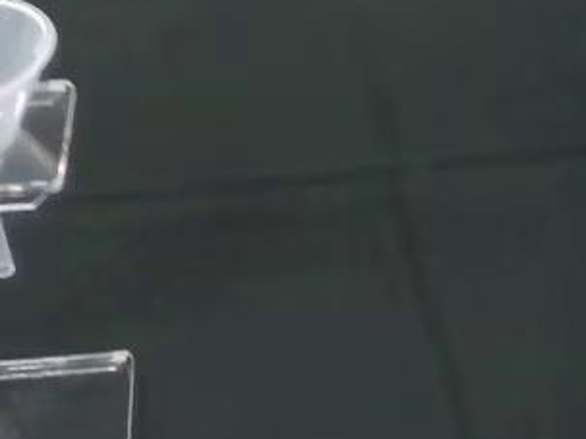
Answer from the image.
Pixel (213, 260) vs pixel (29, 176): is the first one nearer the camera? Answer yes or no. no
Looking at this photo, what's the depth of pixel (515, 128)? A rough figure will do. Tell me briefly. Along the camera's viewing axis, pixel (515, 128) is 79cm out.
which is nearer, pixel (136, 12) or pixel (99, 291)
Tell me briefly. The nearer to the camera, of pixel (136, 12) and pixel (99, 291), is pixel (99, 291).
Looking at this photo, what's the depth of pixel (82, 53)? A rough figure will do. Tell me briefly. Along the camera's viewing axis, pixel (82, 53) is 89cm out.
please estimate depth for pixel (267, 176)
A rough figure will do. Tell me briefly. Pixel (267, 176) has a depth from the camera of 76cm.
